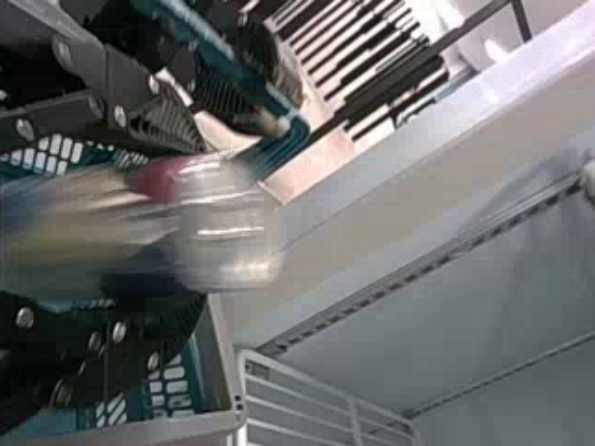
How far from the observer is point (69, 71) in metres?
0.115

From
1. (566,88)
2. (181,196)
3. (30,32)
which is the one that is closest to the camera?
(30,32)

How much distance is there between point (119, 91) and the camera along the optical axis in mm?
131

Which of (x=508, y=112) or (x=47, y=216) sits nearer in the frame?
(x=47, y=216)

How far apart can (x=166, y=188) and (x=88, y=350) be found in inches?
2.06

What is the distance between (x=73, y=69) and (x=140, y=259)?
2.21 inches

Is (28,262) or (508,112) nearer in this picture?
(28,262)

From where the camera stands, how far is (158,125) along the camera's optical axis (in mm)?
148

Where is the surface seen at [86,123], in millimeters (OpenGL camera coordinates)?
(-60, 29, -121)

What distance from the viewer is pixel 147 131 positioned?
0.474 ft

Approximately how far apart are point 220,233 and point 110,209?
3.7 centimetres

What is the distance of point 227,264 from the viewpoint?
0.413 feet

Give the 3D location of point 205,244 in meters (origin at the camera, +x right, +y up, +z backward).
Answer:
(-0.028, -0.007, -0.127)

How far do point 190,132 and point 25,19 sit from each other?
0.066 m

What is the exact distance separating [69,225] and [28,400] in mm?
53

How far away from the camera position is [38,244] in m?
0.135

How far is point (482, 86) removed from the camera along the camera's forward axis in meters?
0.251

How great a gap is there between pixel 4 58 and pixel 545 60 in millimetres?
264

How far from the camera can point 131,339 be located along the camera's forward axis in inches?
5.36

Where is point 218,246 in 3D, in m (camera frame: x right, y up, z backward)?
(-0.024, -0.007, -0.126)

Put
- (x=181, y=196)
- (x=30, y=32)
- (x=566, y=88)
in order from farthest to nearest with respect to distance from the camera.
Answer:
(x=566, y=88)
(x=181, y=196)
(x=30, y=32)

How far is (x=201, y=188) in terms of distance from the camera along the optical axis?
5.12 inches
